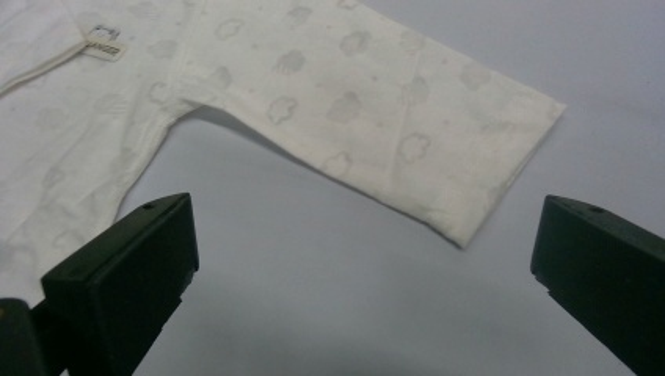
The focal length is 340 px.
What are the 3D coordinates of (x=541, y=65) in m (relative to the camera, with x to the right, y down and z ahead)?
(0.110, -0.064, 0.177)

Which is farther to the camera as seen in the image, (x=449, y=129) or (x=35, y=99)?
(x=35, y=99)

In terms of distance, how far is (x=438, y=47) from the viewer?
184 millimetres

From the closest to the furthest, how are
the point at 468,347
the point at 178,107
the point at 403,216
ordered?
1. the point at 468,347
2. the point at 403,216
3. the point at 178,107

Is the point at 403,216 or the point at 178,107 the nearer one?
the point at 403,216

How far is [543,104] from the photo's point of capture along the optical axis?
0.17 metres

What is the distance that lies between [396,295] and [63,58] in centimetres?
22.2

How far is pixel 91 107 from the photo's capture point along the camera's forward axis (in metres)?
0.18

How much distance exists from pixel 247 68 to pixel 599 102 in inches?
7.16

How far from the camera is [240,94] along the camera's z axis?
0.18m

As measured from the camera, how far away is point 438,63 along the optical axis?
0.592ft

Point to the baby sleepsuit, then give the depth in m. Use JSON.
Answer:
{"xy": [259, 86], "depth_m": 0.182}

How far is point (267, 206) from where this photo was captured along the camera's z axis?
15.9 centimetres

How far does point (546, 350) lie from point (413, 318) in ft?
0.17

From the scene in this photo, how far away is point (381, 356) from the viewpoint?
0.438 feet

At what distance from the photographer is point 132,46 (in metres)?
0.20

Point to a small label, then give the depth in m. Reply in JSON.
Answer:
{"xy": [101, 47], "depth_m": 0.198}

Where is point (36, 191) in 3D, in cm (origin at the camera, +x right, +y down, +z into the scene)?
(-14.6, 0.2, 16.7)

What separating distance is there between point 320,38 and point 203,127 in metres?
0.08
